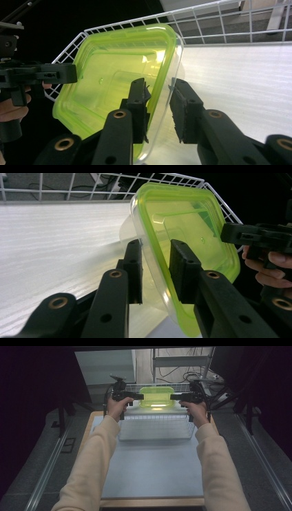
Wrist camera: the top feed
The spot at pixel <219, 97> — depth? (in inches) Number only.
13.1

Please tell me whether the spot at pixel <199, 79> or the spot at pixel <198, 123> is farther from the camera.
spot at pixel <199, 79>

How far is the spot at pixel <127, 137> from where the picture was taken? (in inches) Number only.
2.2

the depth at the spot at pixel <40, 140>? (in inches) Number only.
43.3

What is the distance between the camera and the spot at pixel <171, 147>? (in inches) Number only.
12.7

How far is the spot at pixel <76, 27> from me, looking through this camera? (in inches) Number only.
39.9

Find the distance between the spot at pixel <40, 140> and the spot at pixel <76, 27>. (in inches) Number only.
34.3

